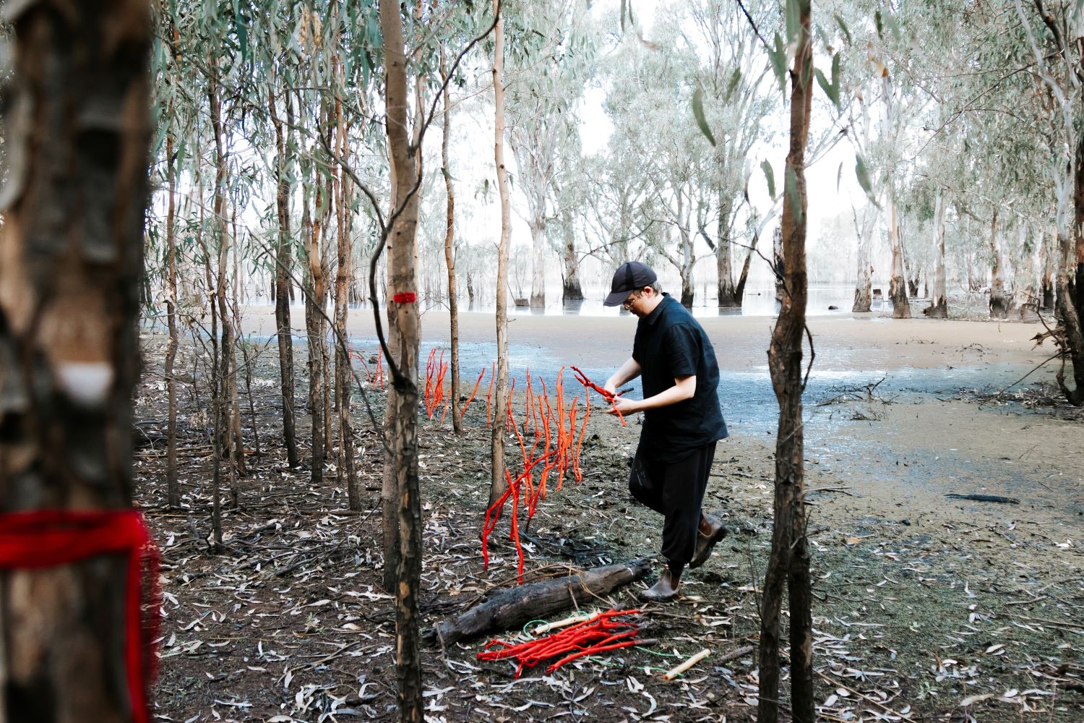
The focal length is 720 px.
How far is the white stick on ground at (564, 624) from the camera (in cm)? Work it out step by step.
Opposite edges: (531, 632), (597, 612)
Real size ~ 31.4 cm
Size in the image = sqrt((597 - 531)**2 + (632 - 612)**2) = 69 px
Distance = focal length * real size / size in the image = 720 * 31.4 / 69 = 327.7 cm
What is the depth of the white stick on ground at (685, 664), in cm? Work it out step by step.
Opposite edges: (664, 679), (711, 650)
Real size ~ 22.8 cm
Size in the image = sqrt((711 - 664)**2 + (679 - 650)**2) = 55 px
Distance = focal length * real size / size in the image = 720 * 22.8 / 55 = 298.5 cm
